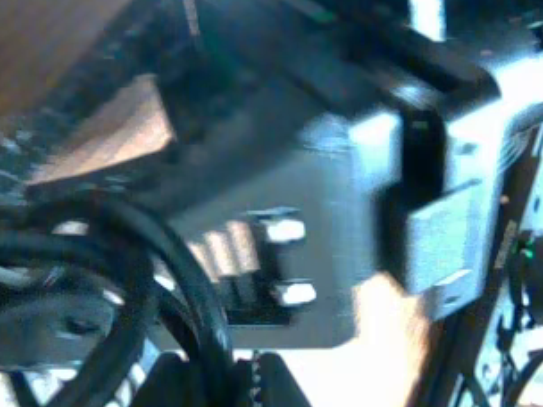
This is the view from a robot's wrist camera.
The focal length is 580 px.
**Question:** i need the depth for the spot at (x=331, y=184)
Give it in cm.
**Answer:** 10.0 cm.

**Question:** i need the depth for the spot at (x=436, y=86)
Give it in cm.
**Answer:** 10.2 cm.

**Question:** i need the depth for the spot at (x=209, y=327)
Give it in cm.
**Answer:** 9.3 cm.

